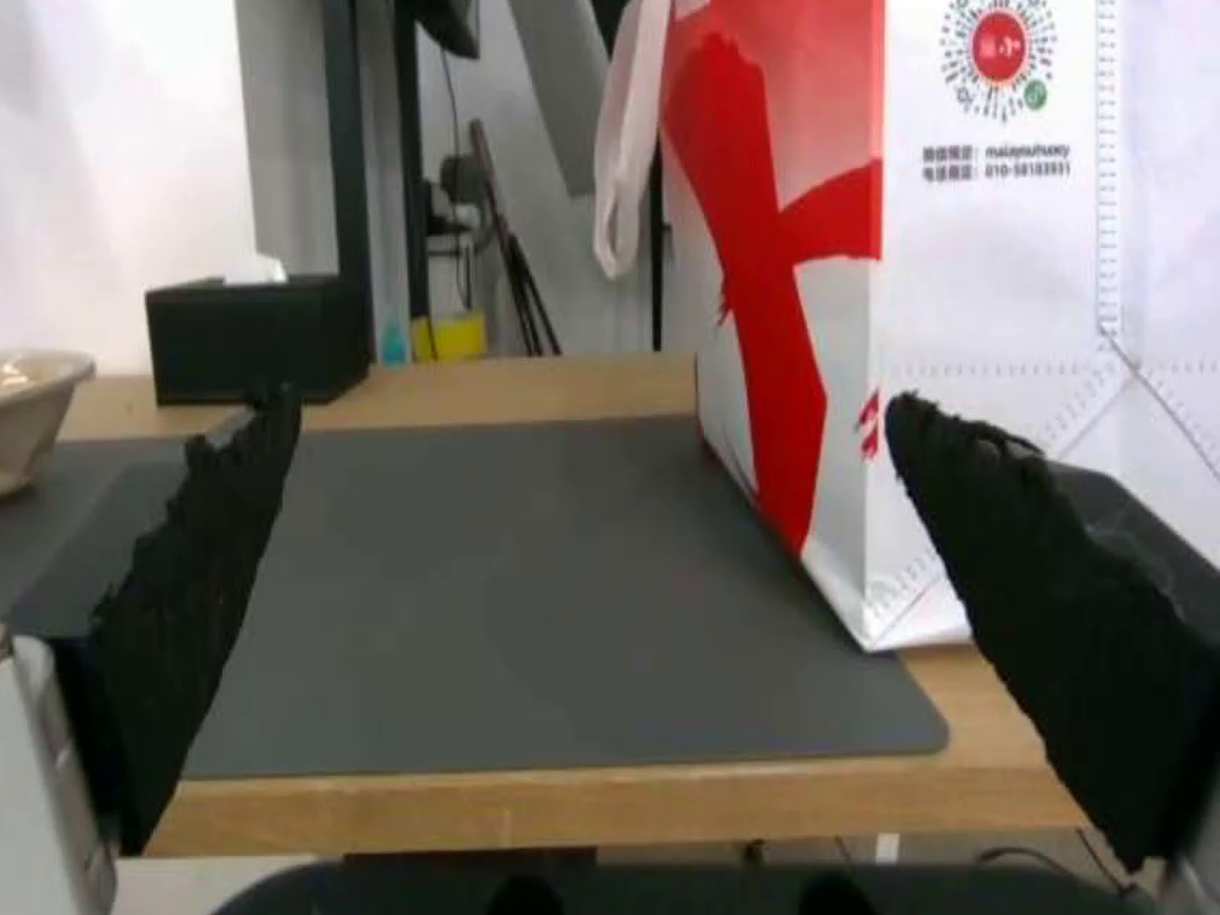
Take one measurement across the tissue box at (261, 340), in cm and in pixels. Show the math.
Physical size: about 22.2 cm
Endpoints: (151, 344), (367, 337)
Size in the image = sqrt((367 - 151)^2 + (344 - 337)^2) = 216 px
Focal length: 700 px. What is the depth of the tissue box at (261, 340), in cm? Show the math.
Distance = focal length * physical size / size in the image = 700 * 22.2 / 216 = 71.9 cm
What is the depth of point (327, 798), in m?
0.258
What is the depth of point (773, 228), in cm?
32.1
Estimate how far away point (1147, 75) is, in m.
0.274
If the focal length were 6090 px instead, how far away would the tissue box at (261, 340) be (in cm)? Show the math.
Distance = focal length * physical size / size in the image = 6090 * 22.2 / 216 = 625.9 cm
